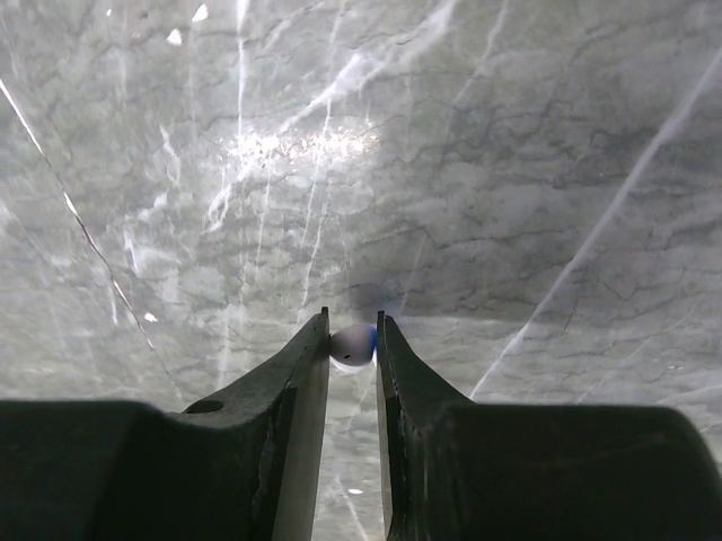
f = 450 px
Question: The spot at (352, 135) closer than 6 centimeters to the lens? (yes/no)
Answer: no

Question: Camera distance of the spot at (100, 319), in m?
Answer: 0.204 meters

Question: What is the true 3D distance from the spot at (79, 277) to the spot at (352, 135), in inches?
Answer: 5.7 inches

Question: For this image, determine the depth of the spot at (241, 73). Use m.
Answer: 0.119 meters

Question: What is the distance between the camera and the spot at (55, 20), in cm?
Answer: 12.3 centimeters

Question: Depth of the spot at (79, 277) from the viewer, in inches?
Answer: 7.5 inches

